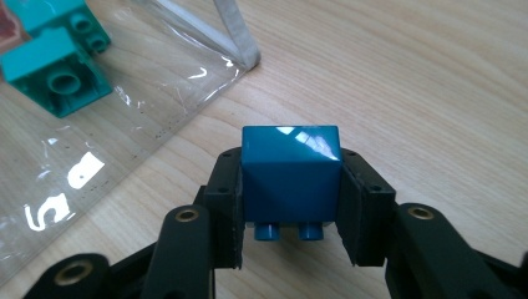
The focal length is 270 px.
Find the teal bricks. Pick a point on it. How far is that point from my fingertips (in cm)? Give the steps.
Where the fingertips would meet: at (284, 170), depth ~ 11.2 cm
Teal bricks: at (54, 56), depth ~ 12.0 cm
Forward = object depth - fingertip depth = 12.0 - 11.2 = 0.8 cm
Right of the fingertips ~ -10.3 cm
Down from the fingertips ~ -5.0 cm
Total distance = sqrt(forward**2 + right**2 + down**2) = sqrt(0.8**2 + (-10.3)**2 + (-5.0)**2) = 11.5 cm
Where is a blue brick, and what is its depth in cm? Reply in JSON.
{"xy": [289, 170], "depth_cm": 8.3}
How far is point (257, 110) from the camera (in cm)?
14.3
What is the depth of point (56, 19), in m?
0.132
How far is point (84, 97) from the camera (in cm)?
14.4
